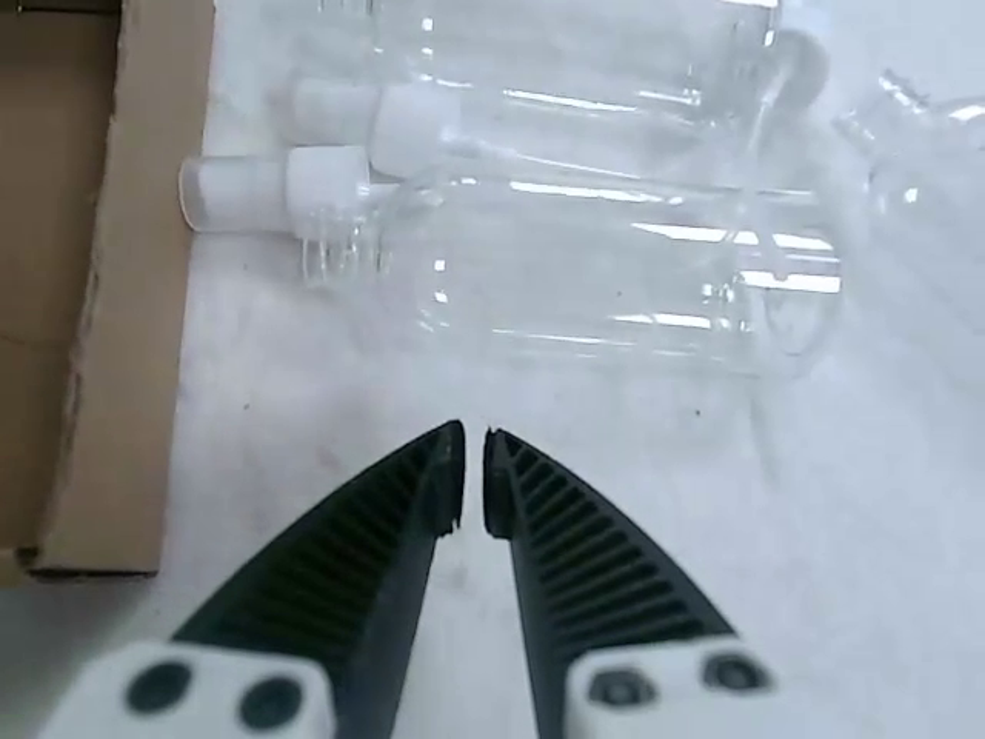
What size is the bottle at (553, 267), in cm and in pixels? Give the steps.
Actual span ≈ 14.6 cm
Edges: (305, 251), (840, 287)
Span in the image = √((840 - 305)² + (287 - 251)²) = 536 px
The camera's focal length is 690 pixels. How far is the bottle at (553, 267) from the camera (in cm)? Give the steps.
Depth = focal length × actual span / span in the image = 690 × 14.6 / 536 = 18.8 cm
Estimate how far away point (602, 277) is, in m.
0.18
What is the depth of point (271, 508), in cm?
15.6
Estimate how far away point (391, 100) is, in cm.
19.1
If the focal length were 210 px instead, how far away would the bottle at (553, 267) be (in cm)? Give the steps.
Depth = focal length × actual span / span in the image = 210 × 14.6 / 536 = 5.7 cm
